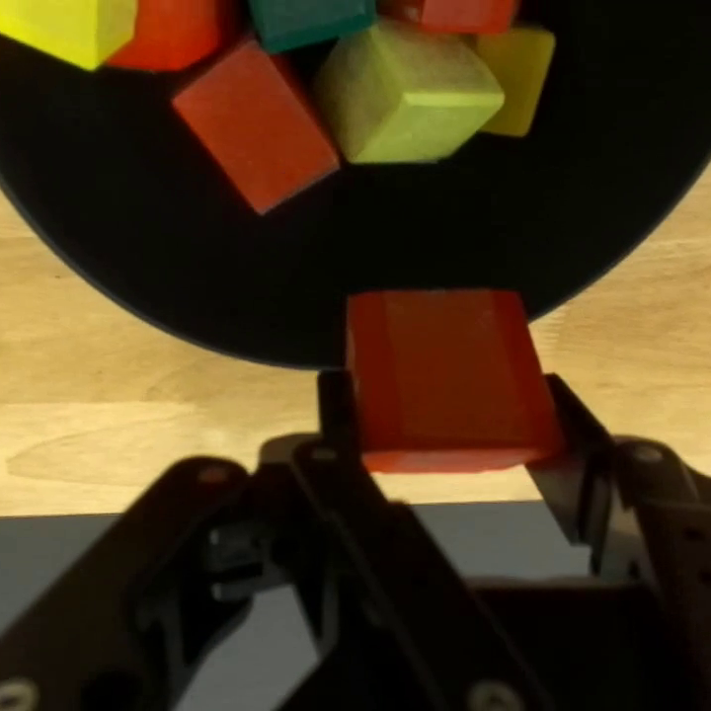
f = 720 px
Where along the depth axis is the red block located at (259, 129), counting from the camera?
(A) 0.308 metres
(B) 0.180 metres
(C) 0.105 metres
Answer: B
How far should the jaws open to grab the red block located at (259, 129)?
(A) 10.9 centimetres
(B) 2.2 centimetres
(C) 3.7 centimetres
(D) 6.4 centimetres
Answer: C
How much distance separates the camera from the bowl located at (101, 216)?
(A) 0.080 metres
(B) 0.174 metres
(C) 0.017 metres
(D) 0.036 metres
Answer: B
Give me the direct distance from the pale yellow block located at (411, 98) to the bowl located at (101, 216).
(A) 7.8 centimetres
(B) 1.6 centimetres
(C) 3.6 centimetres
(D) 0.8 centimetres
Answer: A
